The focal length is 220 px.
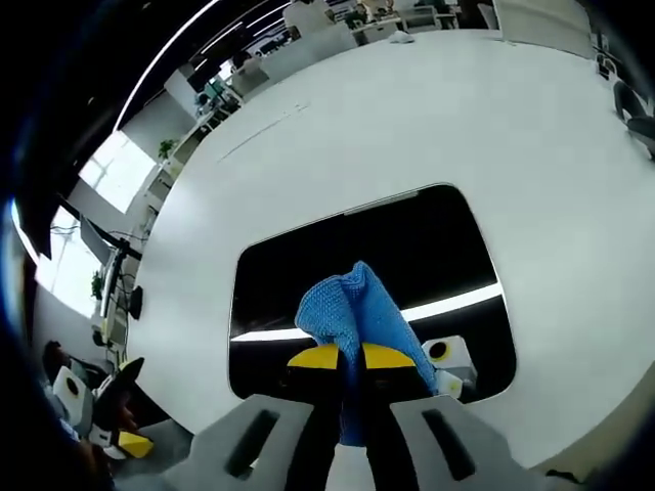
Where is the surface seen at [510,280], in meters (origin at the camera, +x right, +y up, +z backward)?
(0.111, -0.021, -0.107)

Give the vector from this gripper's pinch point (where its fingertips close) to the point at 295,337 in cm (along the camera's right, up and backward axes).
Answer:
(-4.5, -1.2, -2.4)

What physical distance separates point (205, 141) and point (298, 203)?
95.2 cm

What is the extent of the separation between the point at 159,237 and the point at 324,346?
2.116ft

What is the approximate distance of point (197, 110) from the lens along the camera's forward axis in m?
2.923

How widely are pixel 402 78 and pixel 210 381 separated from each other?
20.82 inches

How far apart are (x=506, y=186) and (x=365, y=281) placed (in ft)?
0.462

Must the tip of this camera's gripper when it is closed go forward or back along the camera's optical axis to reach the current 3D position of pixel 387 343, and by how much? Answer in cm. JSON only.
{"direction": "back", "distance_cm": 1.9}

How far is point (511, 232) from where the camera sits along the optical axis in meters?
0.118

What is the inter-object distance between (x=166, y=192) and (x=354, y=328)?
206.85 inches

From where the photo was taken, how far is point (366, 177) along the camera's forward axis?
0.198 meters

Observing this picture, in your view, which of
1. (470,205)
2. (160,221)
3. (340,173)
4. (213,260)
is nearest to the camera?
(470,205)

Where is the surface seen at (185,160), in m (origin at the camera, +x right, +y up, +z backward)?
(-2.787, 1.610, -2.910)

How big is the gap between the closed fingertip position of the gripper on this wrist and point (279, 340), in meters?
0.067

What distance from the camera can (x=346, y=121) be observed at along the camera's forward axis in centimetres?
26.7

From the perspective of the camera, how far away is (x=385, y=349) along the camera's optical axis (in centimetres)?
9.8

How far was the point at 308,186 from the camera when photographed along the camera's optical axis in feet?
0.752

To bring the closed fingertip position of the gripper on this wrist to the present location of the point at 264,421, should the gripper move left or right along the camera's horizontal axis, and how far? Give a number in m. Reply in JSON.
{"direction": "left", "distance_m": 0.035}

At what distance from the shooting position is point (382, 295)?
4.73 inches

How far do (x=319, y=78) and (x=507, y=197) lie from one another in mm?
595

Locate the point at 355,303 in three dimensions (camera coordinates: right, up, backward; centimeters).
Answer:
(0.9, -3.0, -11.8)

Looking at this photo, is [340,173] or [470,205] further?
[340,173]

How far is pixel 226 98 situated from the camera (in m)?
2.731

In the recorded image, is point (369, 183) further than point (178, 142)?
No

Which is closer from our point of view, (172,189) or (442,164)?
(442,164)

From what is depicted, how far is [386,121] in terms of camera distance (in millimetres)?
230

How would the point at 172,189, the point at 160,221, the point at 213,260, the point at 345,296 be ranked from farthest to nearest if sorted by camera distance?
1. the point at 172,189
2. the point at 160,221
3. the point at 213,260
4. the point at 345,296
